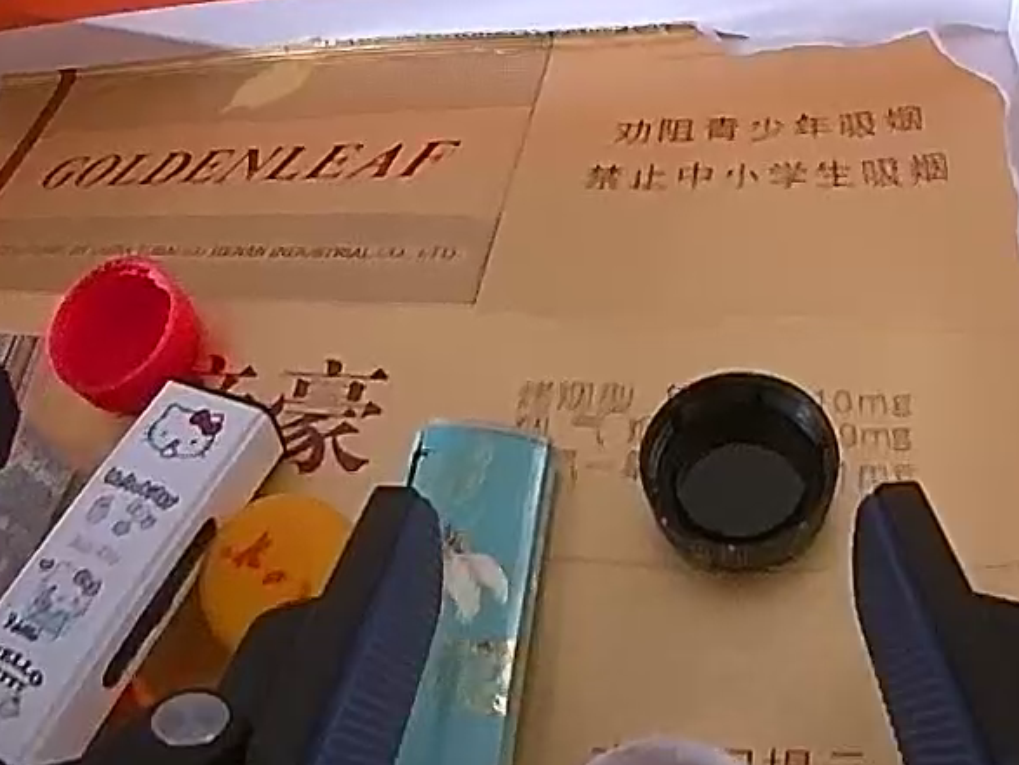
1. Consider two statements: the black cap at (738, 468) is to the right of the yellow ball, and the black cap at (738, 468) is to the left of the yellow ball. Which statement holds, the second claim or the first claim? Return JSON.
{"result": "the first claim"}
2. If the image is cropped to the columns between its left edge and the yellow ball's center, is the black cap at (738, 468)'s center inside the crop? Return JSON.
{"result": "no"}
